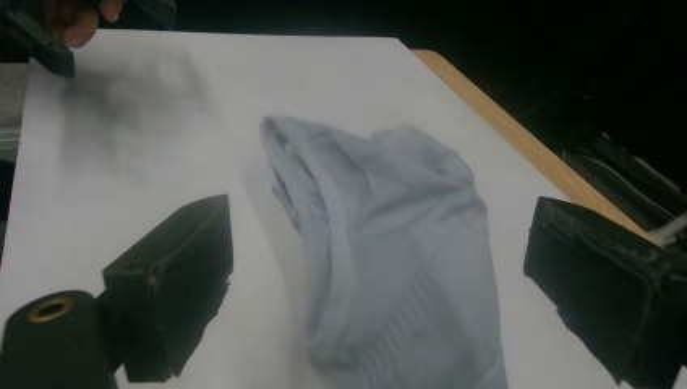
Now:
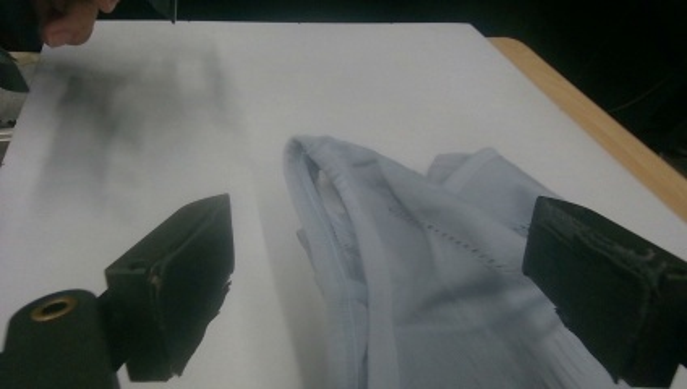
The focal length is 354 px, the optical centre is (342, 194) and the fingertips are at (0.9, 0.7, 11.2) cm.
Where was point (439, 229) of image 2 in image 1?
[373, 169]
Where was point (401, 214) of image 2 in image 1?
[347, 166]
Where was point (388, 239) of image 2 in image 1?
[340, 185]
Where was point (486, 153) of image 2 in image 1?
[405, 126]
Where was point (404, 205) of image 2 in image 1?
[349, 157]
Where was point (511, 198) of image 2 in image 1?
[421, 154]
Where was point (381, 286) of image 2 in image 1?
[337, 213]
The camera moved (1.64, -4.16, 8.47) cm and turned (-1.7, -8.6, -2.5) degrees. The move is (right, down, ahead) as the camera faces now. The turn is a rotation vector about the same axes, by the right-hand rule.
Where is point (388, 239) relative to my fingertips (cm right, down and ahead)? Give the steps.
Same point in image 1: (340, 185)
Lens distortion: small
Without the rotation = (340, 185) rotated by (1.7, 8.6, 2.5) degrees = (394, 175)
Parallax in y = 175 - 239 = -64 px
Pixels from centre = 175 - 194 = -19 px
Depth = (focal length · move down - pixels from centre · move ahead) / parallax = (354 · (-4.16) - (-19) · 8.47) / (-64) = (-1472.64 - (-160.93)) / (-64) = -1311.71 / (-64) = 20.5 cm
Right of the camera = (x - centre x) · depth / focal length = (388 - 342) · 20.5 / 354 = 2.7 cm
Down from the camera = (y - centre y) · depth / focal length = (239 - 194) · 20.5 / 354 = 2.6 cm
From the fingertips = (right, down, depth) - fingertips = (2.7, 2.6, 20.5) - (0.9, 0.7, 11.2) = (1.8, 1.9, 9.3) cm
Between the fingers? no
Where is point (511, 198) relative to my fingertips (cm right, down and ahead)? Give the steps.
Same point in image 1: (421, 154)
Lens distortion: small
Without the rotation = (421, 154) rotated by (1.7, 8.6, 2.5) degrees = (482, 146)
Parallax in y = 146 - 198 = -52 px
Pixels from centre = 146 - 194 = -48 px
Depth = (focal length · move down - pixels from centre · move ahead) / parallax = (354 · (-4.16) - (-48) · 8.47) / (-52) = (-1472.64 - (-406.56)) / (-52) = -1066.08 / (-52) = 20.5 cm
Right of the camera = (x - centre x) · depth / focal length = (511 - 342) · 20.5 / 354 = 9.8 cm
Down from the camera = (y - centre y) · depth / focal length = (198 - 194) · 20.5 / 354 = 0.2 cm
From the fingertips = (right, down, depth) - fingertips = (9.8, 0.2, 20.5) - (0.9, 0.7, 11.2) = (8.9, -0.5, 9.3) cm
Between the fingers? no
